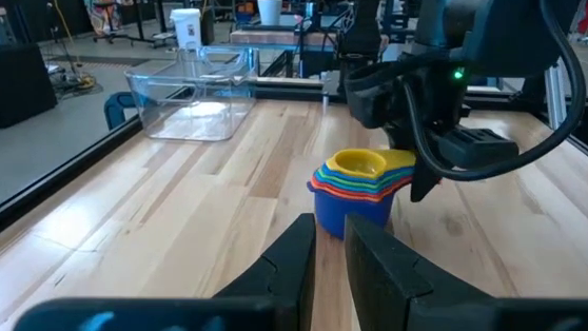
(1) I'm trying to tell which is farther from the camera, the point at (140, 15) or the point at (183, 240).
Solution: point at (140, 15)
(2) From where this photo was taken, how far away is the point at (355, 281) in centimeters? Leave out the unit.
Solution: 9.0
(3) So how far away from us is the point at (157, 161) in this picture in centimeters? Leave out the unit.
Solution: 50.5
(4) Give the depth of the point at (18, 51) relative to the camera. [centimeters] Leave out the unit.
Solution: 284.4
